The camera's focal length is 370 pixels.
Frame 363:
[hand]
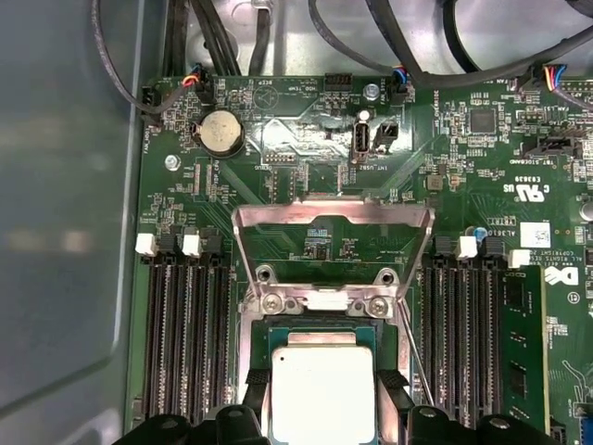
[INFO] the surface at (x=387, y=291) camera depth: 16.4 centimetres
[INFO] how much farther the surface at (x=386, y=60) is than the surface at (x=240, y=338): 2.5 centimetres
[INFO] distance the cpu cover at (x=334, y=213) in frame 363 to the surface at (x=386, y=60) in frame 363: 9.0 centimetres
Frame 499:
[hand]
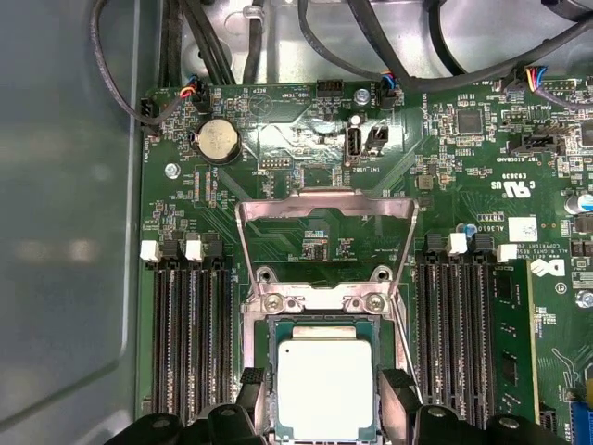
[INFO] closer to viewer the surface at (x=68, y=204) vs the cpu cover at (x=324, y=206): The surface at (x=68, y=204)
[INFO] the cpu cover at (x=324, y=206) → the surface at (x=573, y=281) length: 12.1 centimetres
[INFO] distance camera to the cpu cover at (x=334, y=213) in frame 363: 16.7 centimetres
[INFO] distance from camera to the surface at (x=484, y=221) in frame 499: 17.3 centimetres
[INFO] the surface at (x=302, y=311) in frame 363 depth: 16.3 centimetres
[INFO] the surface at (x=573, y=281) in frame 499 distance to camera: 16.8 centimetres
